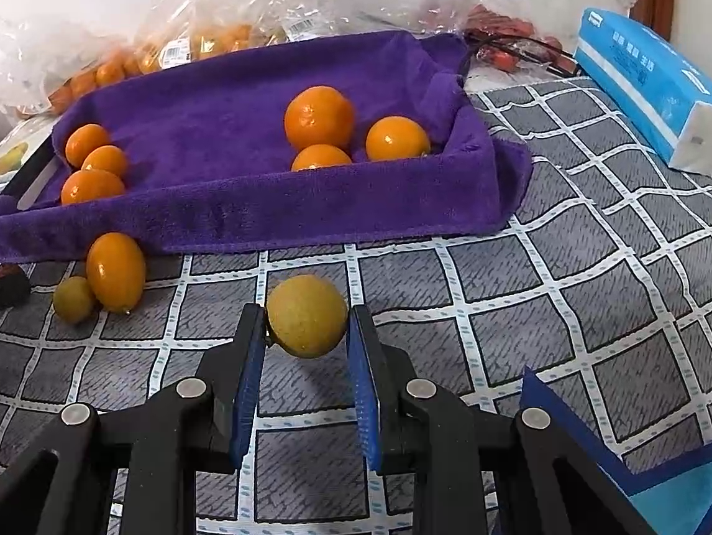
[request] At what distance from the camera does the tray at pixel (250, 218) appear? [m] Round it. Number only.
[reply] 0.18
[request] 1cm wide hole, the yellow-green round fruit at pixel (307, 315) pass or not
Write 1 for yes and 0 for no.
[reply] 0
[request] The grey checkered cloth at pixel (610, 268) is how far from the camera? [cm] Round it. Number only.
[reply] 13
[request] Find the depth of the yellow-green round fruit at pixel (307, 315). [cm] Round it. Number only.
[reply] 11
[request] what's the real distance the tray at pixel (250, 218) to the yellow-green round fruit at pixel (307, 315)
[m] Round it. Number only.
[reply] 0.08
